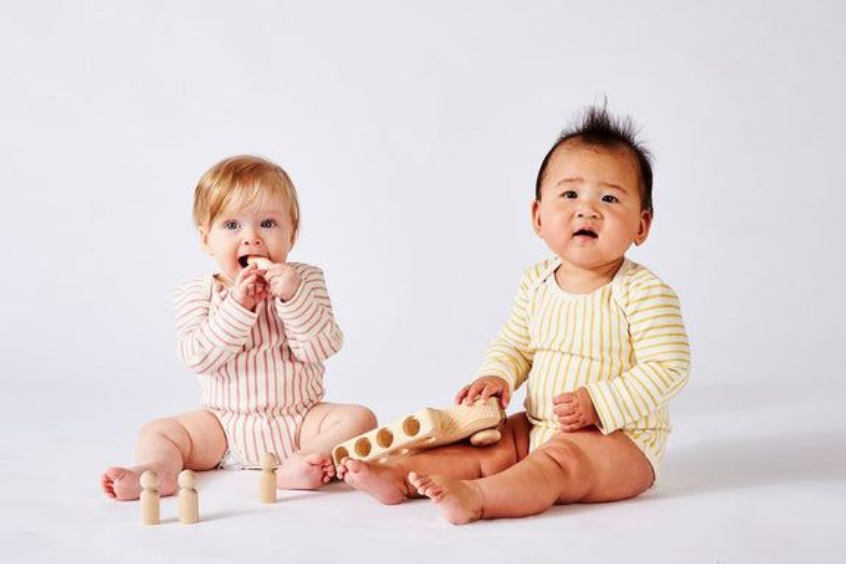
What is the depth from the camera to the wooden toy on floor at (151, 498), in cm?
209.0
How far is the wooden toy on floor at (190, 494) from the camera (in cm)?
209.2
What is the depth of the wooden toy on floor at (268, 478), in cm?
225.4
